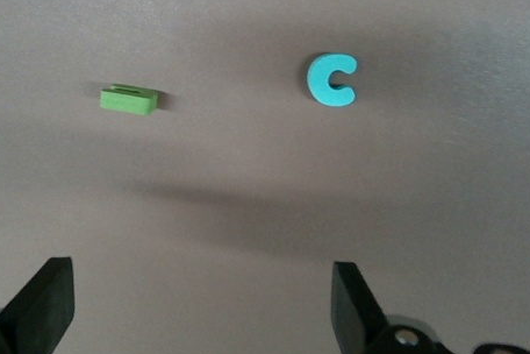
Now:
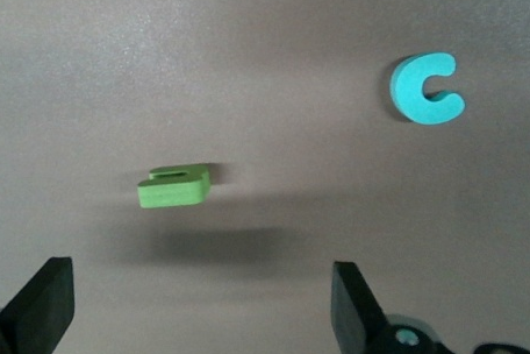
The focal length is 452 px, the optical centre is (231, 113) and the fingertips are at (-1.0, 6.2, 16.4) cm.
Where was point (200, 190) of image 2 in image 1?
[148, 106]
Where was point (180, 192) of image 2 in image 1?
[132, 103]
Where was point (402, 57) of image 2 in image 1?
[322, 52]
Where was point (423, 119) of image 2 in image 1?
[324, 100]
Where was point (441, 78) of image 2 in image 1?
[344, 74]
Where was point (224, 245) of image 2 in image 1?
[156, 154]
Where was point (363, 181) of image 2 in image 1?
[270, 135]
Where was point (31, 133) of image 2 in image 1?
[24, 28]
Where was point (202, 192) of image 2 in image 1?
[149, 108]
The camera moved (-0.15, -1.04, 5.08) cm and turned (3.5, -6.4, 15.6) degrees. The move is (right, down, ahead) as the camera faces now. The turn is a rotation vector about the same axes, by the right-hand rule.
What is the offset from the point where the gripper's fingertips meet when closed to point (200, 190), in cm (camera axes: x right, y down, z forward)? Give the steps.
Same point in image 1: (148, 106)
Lens distortion: small
Without the rotation = (148, 106) rotated by (-3.5, 6.4, -15.6) degrees = (204, 149)
Parallax in y = 149 − 190 = -41 px
Pixels from centre = 149 − 113 = 36 px
Depth = (focal length × move down − pixels from centre × move ahead) / parallax = (452 × (-1.04) − 36 × 5.08) / (-41) = (-470.08 − 182.88) / (-41) = -652.96 / (-41) = 15.9 cm
Right of the camera = (x − centre x) × depth / focal length = (200 − 231) × 15.9 / 452 = -1.1 cm
Down from the camera = (y − centre y) × depth / focal length = (190 − 113) × 15.9 / 452 = 2.7 cm
From the fingertips = (right, down, depth) − fingertips = (-1.1, 2.7, 15.9) − (-1.0, 6.2, 16.4) = (-0.1, -3.5, -0.5) cm
If I closed now, would that point be between the fingertips? no
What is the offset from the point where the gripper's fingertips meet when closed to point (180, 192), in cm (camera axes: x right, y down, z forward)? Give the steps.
Same point in image 1: (132, 103)
Lens distortion: small
Without the rotation = (132, 103) rotated by (-3.5, 6.4, -15.6) degrees = (188, 150)
Parallax in y = 150 − 192 = -42 px
Pixels from centre = 150 − 113 = 37 px
Depth = (focal length × move down − pixels from centre × move ahead) / parallax = (452 × (-1.04) − 37 × 5.08) / (-42) = (-470.08 − 187.96) / (-42) = -658.04 / (-42) = 15.7 cm
Right of the camera = (x − centre x) × depth / focal length = (180 − 231) × 15.7 / 452 = -1.8 cm
Down from the camera = (y − centre y) × depth / focal length = (192 − 113) × 15.7 / 452 = 2.7 cm
From the fingertips = (right, down, depth) − fingertips = (-1.8, 2.7, 15.7) − (-1.0, 6.2, 16.4) = (-0.8, -3.5, -0.7) cm
If I closed now, would that point be between the fingertips? no
